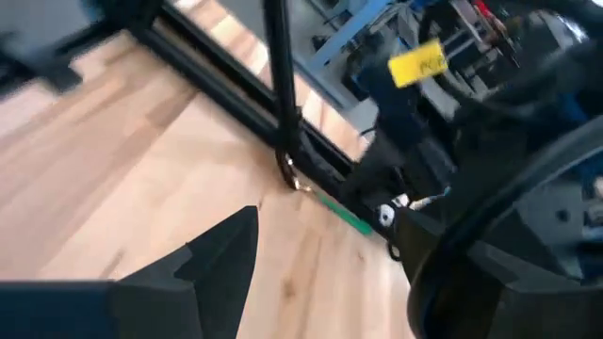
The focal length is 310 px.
> Tell me if pixel (424, 236) is beyond 50 millimetres from the camera. Reply YES or NO.
YES
> the depth at pixel (250, 227) (millimetres)? Leave out the unit.
90
> So how far away from us is pixel (73, 272) in this picture (millimetres)? Leave out the unit.
196
> what is distance of pixel (24, 137) to the camera
I need it in millimetres. Leave out the unit.
212
> Pixel (146, 203) or pixel (32, 257), which one's closer?
pixel (32, 257)
> Please verify whether the lens is less than 450 millimetres from pixel (153, 196). Reply YES or NO.
YES
> If you measured straight from pixel (32, 257) to pixel (73, 272) with a ruler, what would you get (millimetres)? Leave out the unit.
24
